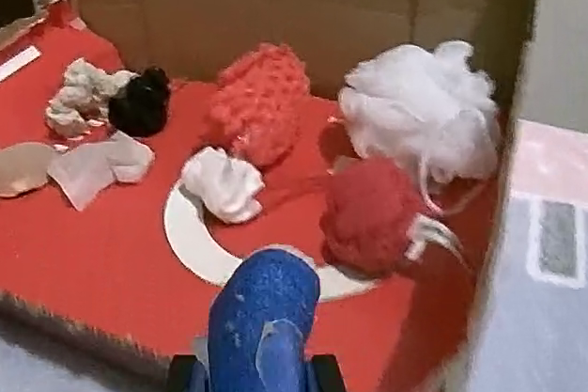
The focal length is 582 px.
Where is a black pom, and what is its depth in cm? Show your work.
Location: (142, 101)
Opposite edges: (107, 103), (169, 103)
Apparent size = 169 - 107 = 62 px
Real size ≈ 4.0 cm
Depth = focal length * real size / apparent size = 582 * 4.0 / 62 = 37.5 cm
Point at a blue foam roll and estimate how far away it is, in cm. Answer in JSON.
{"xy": [259, 379], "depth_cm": 10.6}
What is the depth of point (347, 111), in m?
0.307
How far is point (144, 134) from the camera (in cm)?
36.8
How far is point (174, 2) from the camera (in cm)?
40.8
